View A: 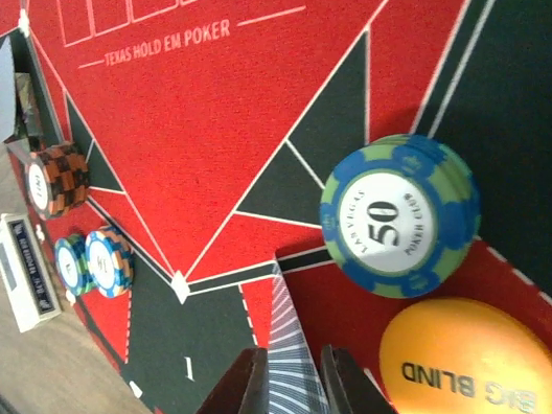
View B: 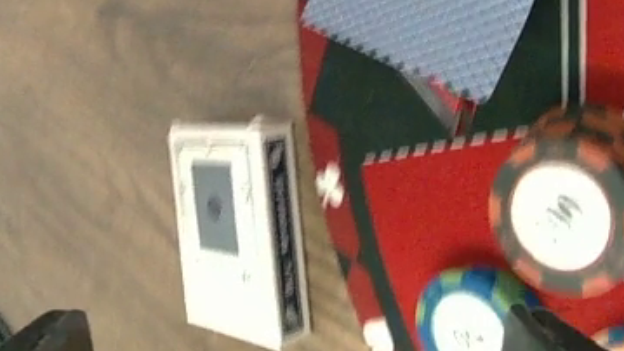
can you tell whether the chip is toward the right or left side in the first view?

left

